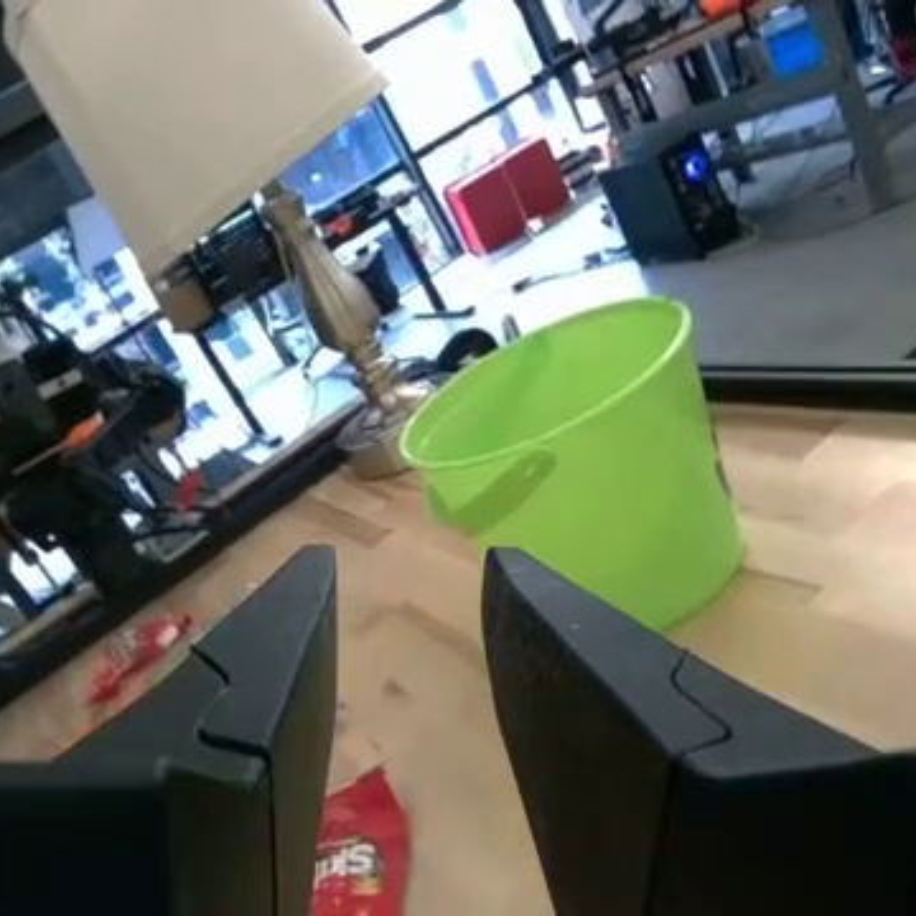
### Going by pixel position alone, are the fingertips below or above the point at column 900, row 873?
above

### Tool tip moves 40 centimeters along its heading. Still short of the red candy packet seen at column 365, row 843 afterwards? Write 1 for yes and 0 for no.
0

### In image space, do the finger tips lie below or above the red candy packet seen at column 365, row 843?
above

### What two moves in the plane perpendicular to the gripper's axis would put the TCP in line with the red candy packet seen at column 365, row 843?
0.6 centimeters left and 21.2 centimeters down

